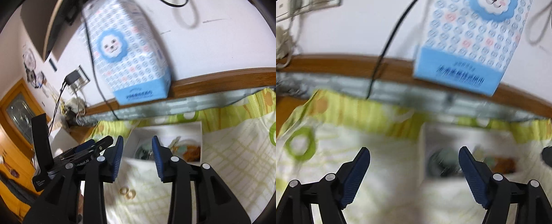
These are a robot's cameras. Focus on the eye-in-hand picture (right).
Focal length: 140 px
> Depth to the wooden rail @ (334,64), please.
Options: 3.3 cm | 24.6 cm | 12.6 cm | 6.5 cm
24.6 cm
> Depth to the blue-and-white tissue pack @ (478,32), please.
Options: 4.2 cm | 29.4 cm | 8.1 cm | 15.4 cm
15.4 cm
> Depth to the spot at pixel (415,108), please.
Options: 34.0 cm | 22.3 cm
34.0 cm
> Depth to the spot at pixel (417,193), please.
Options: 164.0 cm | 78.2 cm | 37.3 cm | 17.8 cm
17.8 cm
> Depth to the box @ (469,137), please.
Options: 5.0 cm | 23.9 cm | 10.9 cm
23.9 cm
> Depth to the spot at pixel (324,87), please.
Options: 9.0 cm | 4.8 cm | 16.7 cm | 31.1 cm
31.1 cm
